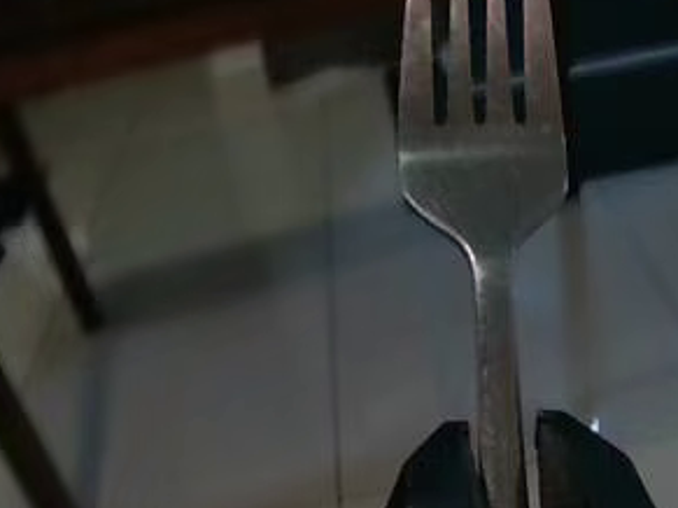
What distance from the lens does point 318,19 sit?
940 mm

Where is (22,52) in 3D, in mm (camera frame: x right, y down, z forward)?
(-295, -186, 919)

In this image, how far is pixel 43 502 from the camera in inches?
45.68

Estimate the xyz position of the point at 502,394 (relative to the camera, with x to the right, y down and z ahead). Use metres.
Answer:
(0.018, 0.015, 0.102)

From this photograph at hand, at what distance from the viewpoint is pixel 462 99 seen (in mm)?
133

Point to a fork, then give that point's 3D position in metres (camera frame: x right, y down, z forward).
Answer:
(481, 178), at (0.019, -0.010, 0.124)

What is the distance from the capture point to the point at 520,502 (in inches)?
3.58

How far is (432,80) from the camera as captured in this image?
139 mm

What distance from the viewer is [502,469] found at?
9.2cm

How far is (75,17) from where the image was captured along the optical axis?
92.4cm

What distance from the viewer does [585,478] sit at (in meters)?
0.084
